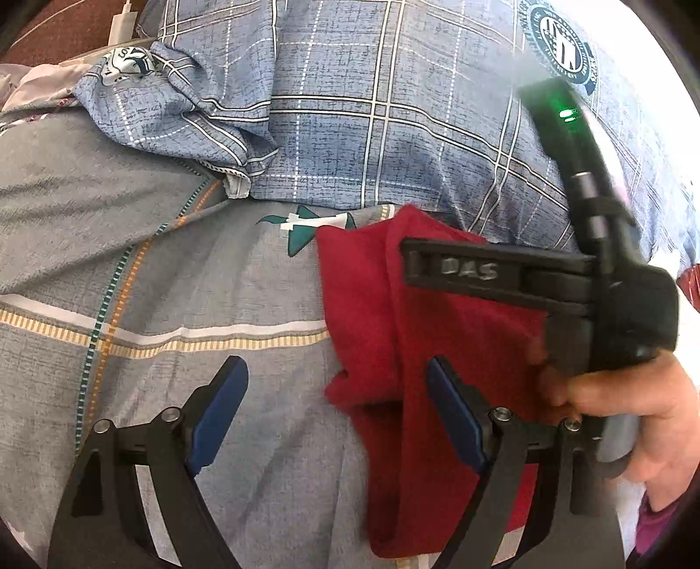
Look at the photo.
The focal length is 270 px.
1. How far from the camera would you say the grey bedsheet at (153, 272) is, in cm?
14.7 cm
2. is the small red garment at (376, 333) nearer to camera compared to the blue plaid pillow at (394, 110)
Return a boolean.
true
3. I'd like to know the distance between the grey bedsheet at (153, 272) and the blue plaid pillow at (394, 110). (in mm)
247 mm
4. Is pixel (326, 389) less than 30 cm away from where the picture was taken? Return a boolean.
true
